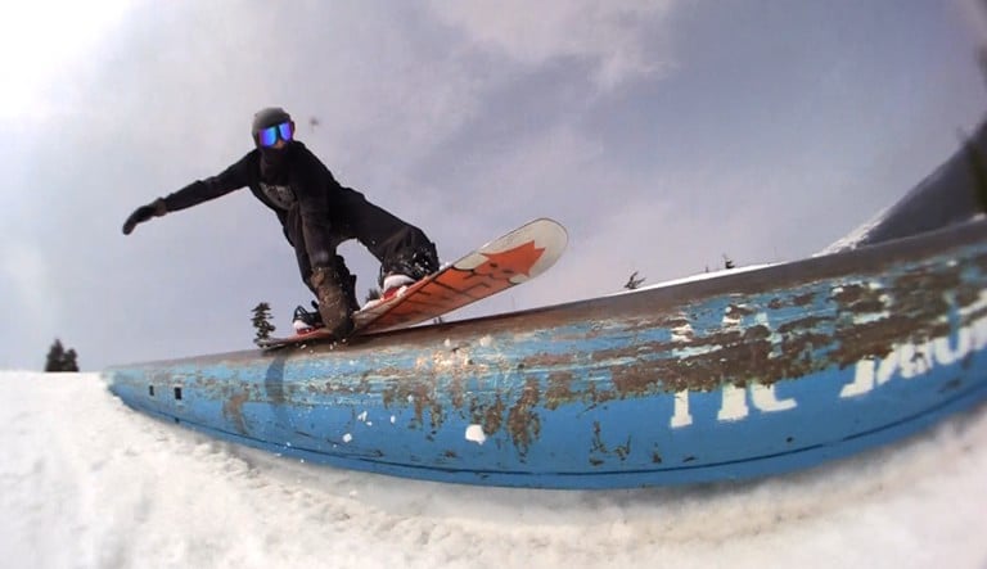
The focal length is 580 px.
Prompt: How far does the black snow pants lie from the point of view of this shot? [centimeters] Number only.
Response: 316

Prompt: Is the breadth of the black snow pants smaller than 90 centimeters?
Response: yes

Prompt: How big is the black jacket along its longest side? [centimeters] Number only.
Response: 90

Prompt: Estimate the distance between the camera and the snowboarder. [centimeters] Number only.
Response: 291

